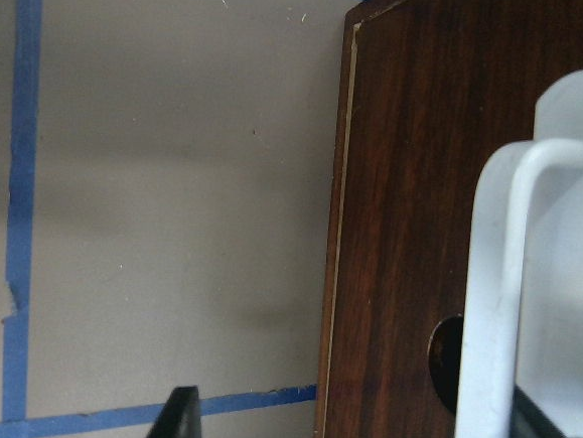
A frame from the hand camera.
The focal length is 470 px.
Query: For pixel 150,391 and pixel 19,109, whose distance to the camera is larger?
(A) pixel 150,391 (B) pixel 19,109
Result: A
